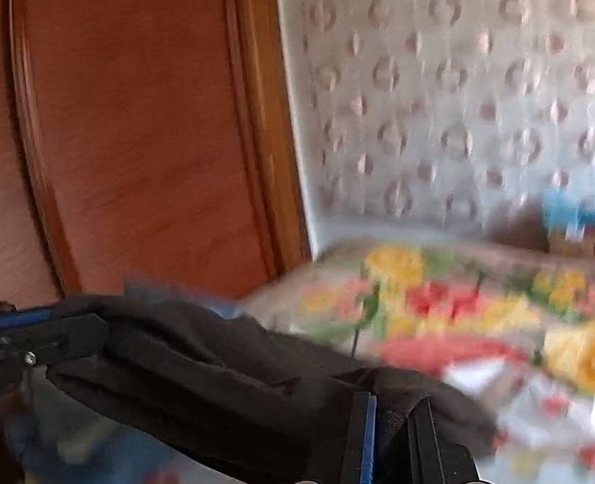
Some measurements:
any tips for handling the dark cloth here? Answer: Keep a firm grip on both ends and move slowly so it doesn't slip or bunch up.
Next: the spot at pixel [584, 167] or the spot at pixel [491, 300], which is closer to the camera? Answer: the spot at pixel [491, 300]
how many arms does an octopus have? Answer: Eight
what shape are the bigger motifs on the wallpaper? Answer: Roughly round, like rings
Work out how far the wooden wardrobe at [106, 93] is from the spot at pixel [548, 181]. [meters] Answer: 1.93 meters
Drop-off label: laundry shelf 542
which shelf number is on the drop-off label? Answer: The label says shelf 542.
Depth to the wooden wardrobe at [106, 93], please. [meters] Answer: 0.99 meters
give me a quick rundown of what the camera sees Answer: A dark piece of fabric is held up by black and blue grippers in the foreground. Behind it is a bed with a bright floral cover, next to reddish-brown wooden panels. The wall at the back has patterned wallpaper, and the shot is a bit blurry.
